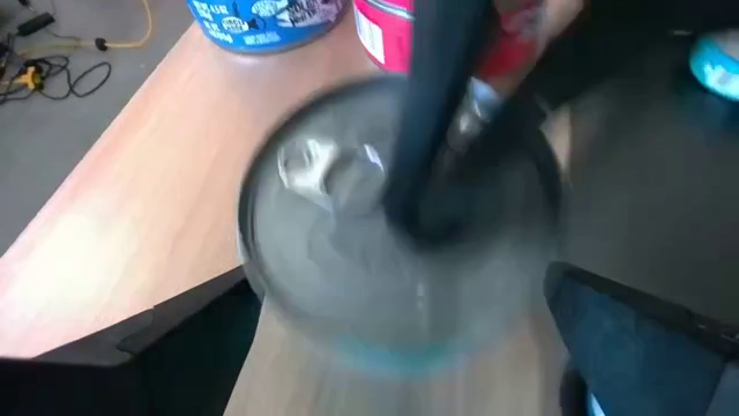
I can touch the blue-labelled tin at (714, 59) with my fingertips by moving twenty-seven centimetres right, seven centimetres up and twenty-four centimetres forward.
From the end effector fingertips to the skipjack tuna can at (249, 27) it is fourteen centimetres.
